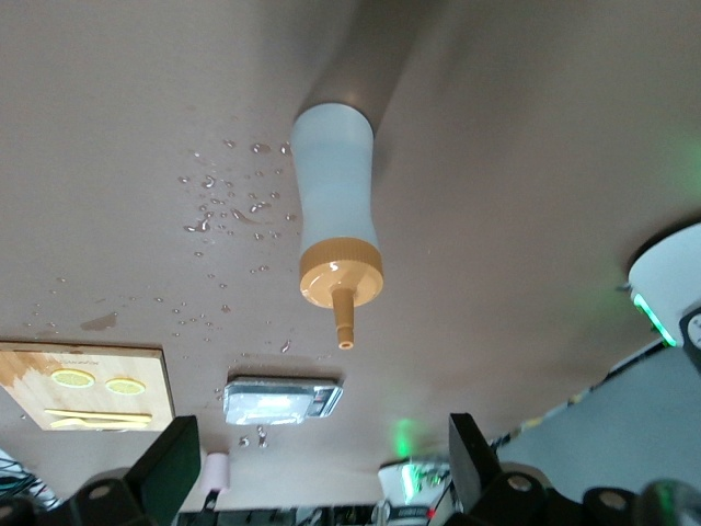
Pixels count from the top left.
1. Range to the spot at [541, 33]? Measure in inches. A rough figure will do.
approximately 12 in
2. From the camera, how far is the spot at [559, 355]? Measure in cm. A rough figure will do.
approximately 75 cm
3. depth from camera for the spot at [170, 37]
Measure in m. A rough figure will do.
approximately 0.29 m
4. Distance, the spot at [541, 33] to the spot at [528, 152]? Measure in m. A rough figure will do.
approximately 0.11 m
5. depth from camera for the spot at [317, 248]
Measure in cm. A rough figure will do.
approximately 26 cm
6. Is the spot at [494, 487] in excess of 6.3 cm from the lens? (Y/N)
Y
